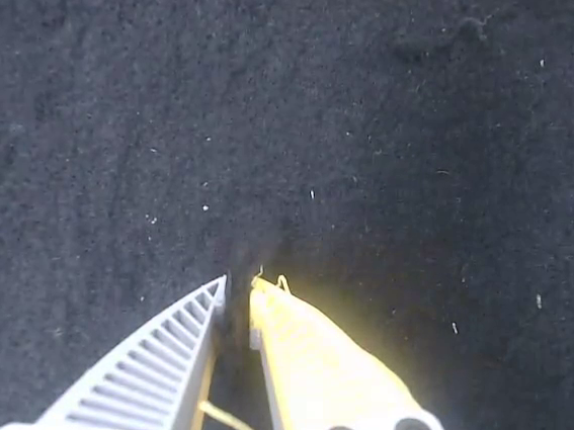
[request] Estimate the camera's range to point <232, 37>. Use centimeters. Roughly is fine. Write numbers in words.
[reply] Fourteen centimetres.
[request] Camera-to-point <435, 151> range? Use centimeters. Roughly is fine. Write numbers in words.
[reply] Fourteen centimetres.
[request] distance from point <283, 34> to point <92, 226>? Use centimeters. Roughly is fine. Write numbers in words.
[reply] Eight centimetres.
